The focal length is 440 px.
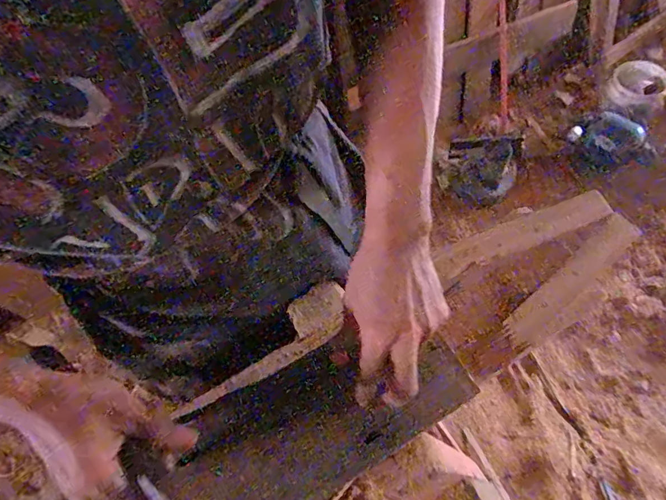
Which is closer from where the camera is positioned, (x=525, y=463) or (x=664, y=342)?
(x=525, y=463)

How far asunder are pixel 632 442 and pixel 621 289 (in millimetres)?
432

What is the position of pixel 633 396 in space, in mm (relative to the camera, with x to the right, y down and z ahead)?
(813, 396, 1145)

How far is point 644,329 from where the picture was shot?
4.036ft

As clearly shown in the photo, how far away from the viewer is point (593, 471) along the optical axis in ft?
3.443

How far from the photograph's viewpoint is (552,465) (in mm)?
1066

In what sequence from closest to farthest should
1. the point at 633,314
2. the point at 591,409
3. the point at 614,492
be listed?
the point at 614,492 → the point at 591,409 → the point at 633,314

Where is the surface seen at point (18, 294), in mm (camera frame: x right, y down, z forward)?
(-230, 33, 337)

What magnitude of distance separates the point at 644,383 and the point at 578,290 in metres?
0.296

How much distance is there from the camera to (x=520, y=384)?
3.878 feet

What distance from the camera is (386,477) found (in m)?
1.059

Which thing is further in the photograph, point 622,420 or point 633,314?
point 633,314

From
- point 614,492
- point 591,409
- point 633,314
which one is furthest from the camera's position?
point 633,314

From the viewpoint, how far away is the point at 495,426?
1.137 m

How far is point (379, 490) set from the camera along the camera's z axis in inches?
41.15

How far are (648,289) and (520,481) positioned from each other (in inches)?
27.62

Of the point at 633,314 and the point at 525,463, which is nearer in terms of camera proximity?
the point at 525,463

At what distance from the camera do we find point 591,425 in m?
1.113

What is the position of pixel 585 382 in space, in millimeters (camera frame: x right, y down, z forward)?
(695, 364, 1172)

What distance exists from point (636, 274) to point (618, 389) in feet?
1.207

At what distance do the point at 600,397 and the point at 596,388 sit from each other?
25 millimetres

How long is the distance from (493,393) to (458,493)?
27.4 centimetres

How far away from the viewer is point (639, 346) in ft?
3.980
